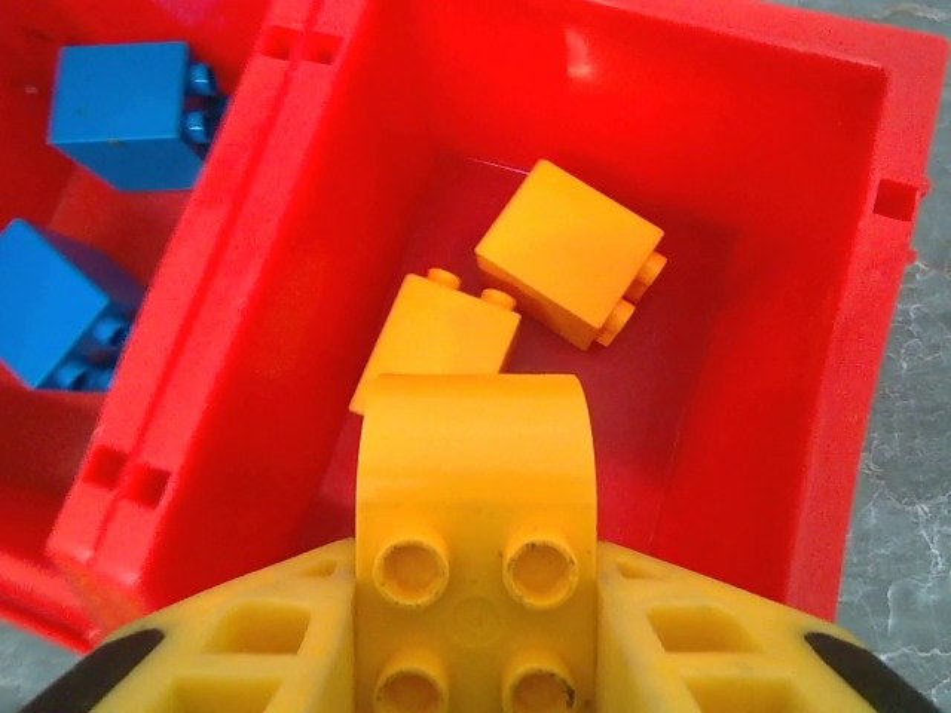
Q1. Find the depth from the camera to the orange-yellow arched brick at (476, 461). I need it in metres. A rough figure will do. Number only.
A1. 0.08

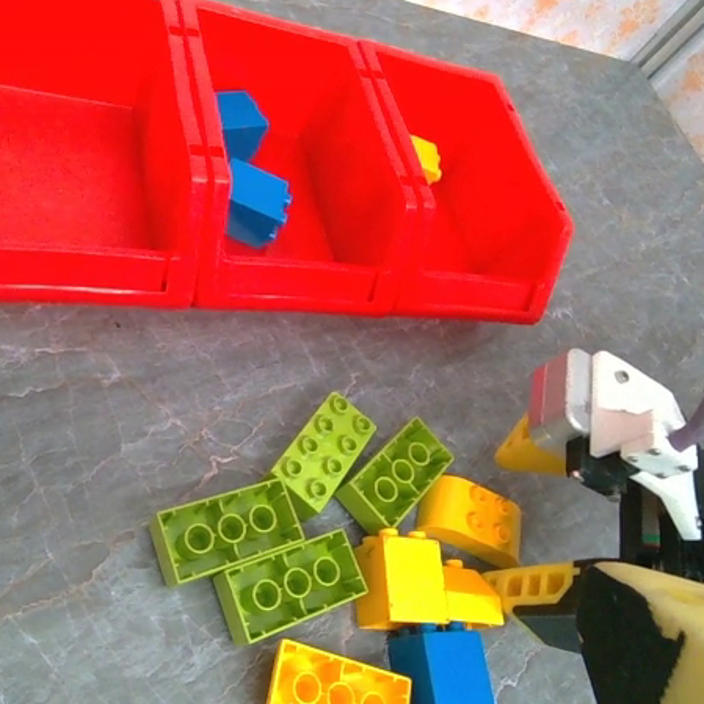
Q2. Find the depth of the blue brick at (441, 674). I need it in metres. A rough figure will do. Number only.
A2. 0.27

